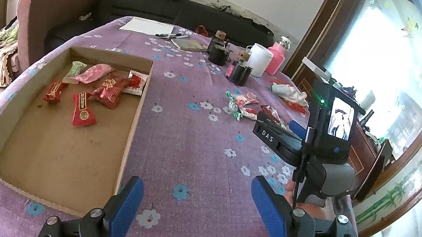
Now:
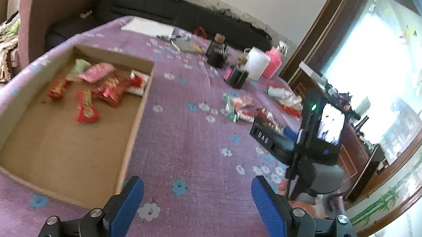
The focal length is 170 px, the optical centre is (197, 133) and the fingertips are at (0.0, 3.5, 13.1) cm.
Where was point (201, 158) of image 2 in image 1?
[204, 161]
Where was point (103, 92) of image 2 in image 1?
[100, 94]
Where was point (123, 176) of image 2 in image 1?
[120, 182]
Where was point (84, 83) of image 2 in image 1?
[80, 85]
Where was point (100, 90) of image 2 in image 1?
[97, 92]
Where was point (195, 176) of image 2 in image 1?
[197, 179]
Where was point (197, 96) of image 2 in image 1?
[198, 95]
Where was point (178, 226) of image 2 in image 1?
[179, 233]
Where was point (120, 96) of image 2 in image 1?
[118, 97]
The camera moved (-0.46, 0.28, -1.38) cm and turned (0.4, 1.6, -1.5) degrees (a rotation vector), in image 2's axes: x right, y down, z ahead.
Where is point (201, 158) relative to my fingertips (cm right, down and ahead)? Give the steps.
In image 1: (204, 161)
Lens distortion: small
Without the rotation = (204, 161) rotated by (-0.4, -1.6, 1.5) degrees = (199, 162)
Shift in y = 162 - 158 = 4 px, too small to triangulate
Depth: about 25.4 cm
Right of the camera = (x - centre x) * depth / focal length = (201 - 197) * 25.4 / 170 = 0.6 cm
Down from the camera = (y - centre y) * depth / focal length = (158 - 133) * 25.4 / 170 = 3.7 cm
From the fingertips = (right, down, depth) - fingertips = (0.6, 3.7, 25.4) - (0.0, 3.5, 13.1) = (0.6, 0.2, 12.3) cm
Would the fingertips close on that exact spot? no
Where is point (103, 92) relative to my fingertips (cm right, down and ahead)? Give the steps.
In image 1: (100, 94)
Lens distortion: too large to triangulate
Depth: about 23.7 cm
Right of the camera: about -15.1 cm
Down from the camera: about -6.5 cm
From the fingertips = (right, down, depth) - fingertips = (-15.1, -6.5, 23.7) - (0.0, 3.5, 13.1) = (-15.1, -10.0, 10.6) cm
Would the fingertips close on that exact spot? no
